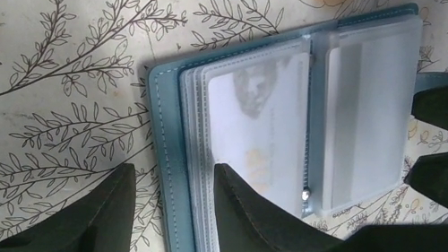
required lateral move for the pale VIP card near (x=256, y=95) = right
